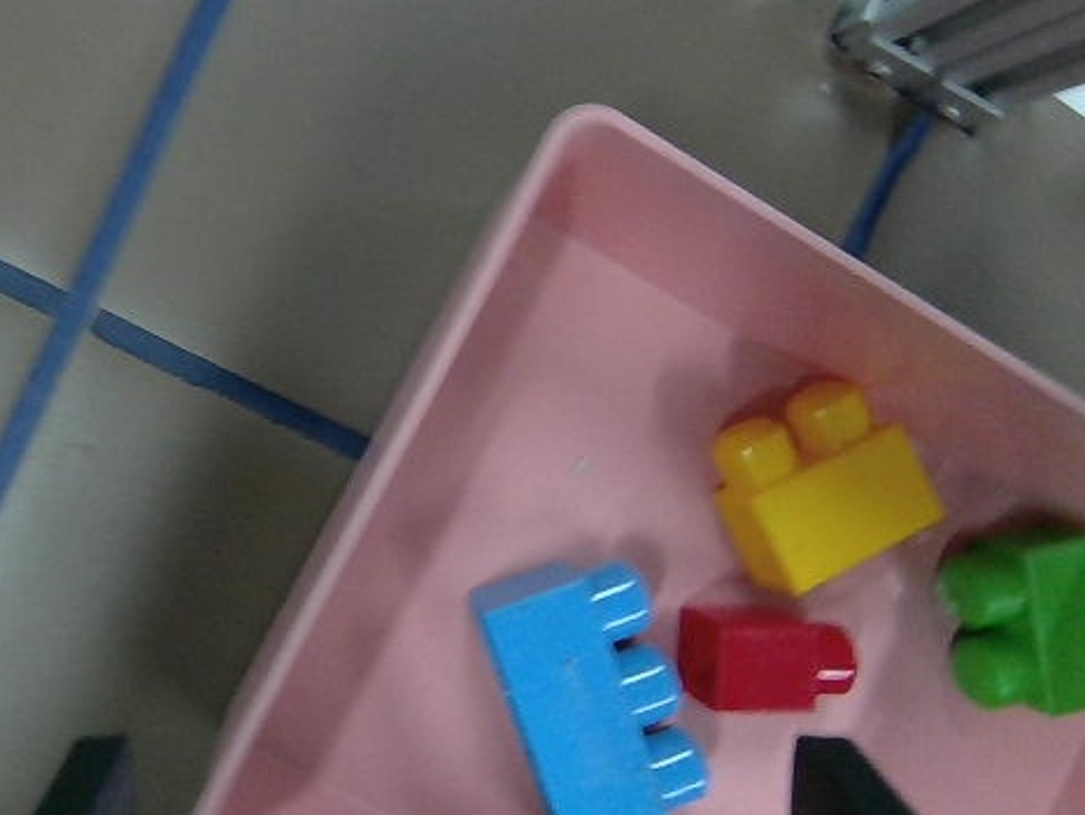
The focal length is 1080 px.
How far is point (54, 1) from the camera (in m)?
0.373
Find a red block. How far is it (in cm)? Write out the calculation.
Location: (748, 660)
Edges: (678, 660), (855, 660)
Size in pixels = 855 - 678 = 177 px
True size ≈ 6.0 cm
Depth = focal length × true size / size in pixels = 1080 × 6.0 / 177 = 36.6 cm
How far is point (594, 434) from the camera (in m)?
0.397
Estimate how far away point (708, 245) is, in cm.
33.6
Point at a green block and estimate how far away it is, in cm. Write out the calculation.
Location: (1034, 594)
Edges: (1031, 529), (1031, 706)
Size in pixels = 706 - 529 = 177 px
True size ≈ 6.4 cm
Depth = focal length × true size / size in pixels = 1080 × 6.4 / 177 = 39.1 cm
